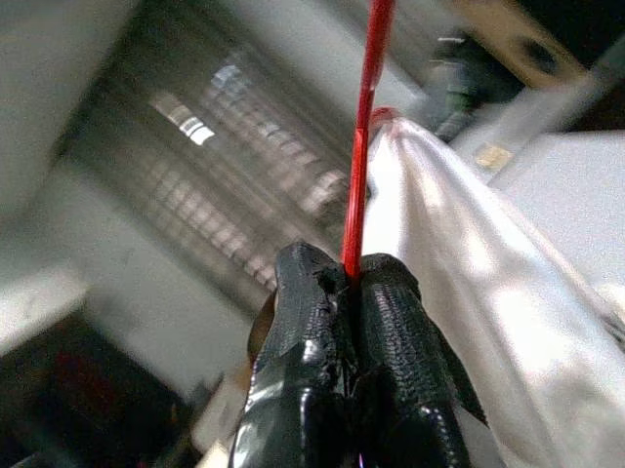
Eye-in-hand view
The image puts the surface at column 248, row 408 at a depth of 62 mm.
The range from the camera to the surface at column 492, row 27 is 821 mm.
The distance from the camera to the surface at column 480, row 72 is 972 mm.
Straight-line distance, the surface at column 480, row 72 to the surface at column 488, row 76: 29 mm.
The range from the camera to the surface at column 261, row 371 is 63 mm.
distance from the surface at column 366, row 419 to the surface at column 261, row 371 is roughly 18 mm
